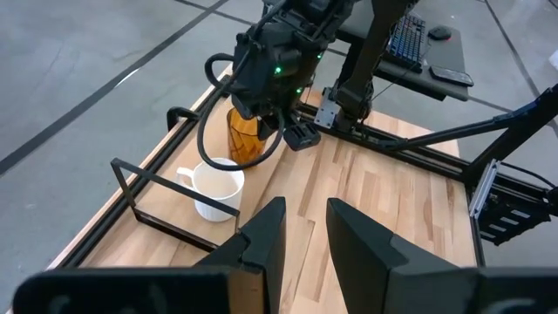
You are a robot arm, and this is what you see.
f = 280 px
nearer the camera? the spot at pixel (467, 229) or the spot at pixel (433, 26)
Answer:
the spot at pixel (467, 229)
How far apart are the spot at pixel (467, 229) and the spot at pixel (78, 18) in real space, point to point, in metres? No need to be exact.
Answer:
3.1 m
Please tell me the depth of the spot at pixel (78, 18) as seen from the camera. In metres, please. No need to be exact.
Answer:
2.4 m
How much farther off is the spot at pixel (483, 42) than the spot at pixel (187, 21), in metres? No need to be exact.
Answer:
1.0 m
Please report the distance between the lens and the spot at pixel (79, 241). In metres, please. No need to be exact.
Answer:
0.5 m
